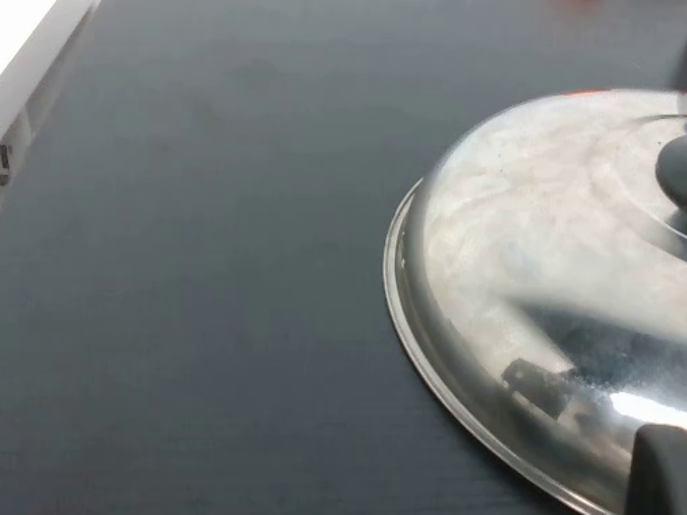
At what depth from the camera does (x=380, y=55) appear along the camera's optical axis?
0.41 m

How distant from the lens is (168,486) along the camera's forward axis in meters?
0.21

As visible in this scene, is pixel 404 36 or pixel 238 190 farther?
pixel 404 36

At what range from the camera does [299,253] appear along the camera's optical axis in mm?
285

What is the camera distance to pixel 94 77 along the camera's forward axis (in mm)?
371

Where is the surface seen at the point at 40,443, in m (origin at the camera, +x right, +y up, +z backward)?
(-0.078, -0.048, -0.216)

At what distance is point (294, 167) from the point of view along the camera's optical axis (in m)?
0.33

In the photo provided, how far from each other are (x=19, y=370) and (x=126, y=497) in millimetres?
55

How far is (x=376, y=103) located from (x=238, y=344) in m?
0.16

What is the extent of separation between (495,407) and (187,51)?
250mm

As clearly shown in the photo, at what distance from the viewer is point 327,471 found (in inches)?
8.45

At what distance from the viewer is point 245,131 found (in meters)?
0.34

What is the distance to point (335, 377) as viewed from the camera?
9.47 inches

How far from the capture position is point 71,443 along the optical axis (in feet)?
0.71

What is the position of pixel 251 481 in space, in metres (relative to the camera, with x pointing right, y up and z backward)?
(-0.023, -0.057, -0.211)

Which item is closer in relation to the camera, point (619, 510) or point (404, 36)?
point (619, 510)

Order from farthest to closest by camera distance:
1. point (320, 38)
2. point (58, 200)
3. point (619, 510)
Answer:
1. point (320, 38)
2. point (58, 200)
3. point (619, 510)

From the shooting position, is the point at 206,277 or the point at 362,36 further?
the point at 362,36

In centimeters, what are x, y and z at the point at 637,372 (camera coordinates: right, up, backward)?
(7.5, -2.9, -20.9)

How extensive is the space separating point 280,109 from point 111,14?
0.401ft

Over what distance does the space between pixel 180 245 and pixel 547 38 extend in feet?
0.84

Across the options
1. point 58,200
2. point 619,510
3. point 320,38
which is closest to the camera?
point 619,510

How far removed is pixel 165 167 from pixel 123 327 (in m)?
0.09
